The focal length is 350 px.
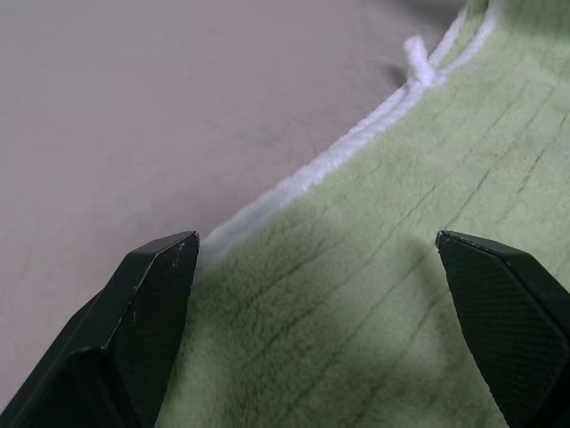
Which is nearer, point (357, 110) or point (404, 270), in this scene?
point (404, 270)

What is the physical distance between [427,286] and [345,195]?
4.0 centimetres

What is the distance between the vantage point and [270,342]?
89 millimetres

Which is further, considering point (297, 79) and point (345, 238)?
point (297, 79)

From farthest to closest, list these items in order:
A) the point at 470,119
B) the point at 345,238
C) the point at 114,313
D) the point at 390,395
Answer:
the point at 470,119, the point at 345,238, the point at 390,395, the point at 114,313

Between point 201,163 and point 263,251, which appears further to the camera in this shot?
point 201,163

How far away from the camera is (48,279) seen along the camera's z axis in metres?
0.12

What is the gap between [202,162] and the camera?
153 millimetres

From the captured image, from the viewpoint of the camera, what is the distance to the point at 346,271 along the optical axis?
4.08 inches

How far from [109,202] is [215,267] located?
0.07 meters

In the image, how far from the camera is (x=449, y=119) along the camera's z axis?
15.1 centimetres

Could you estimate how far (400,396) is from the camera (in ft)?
0.28

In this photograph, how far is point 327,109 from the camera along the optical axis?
0.17m

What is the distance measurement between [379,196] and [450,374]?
60mm

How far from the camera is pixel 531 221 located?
0.12 m

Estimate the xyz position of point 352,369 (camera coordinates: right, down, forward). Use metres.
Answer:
(0.017, 0.038, 0.086)

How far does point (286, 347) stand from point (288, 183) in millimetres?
60

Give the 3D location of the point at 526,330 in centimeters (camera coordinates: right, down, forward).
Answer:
(4.5, 2.2, 6.5)

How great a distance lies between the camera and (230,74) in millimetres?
195

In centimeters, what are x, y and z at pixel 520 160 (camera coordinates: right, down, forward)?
(9.3, -2.1, 13.7)

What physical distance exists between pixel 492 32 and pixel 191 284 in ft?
0.70

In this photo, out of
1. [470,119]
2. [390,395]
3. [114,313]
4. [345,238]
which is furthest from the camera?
[470,119]
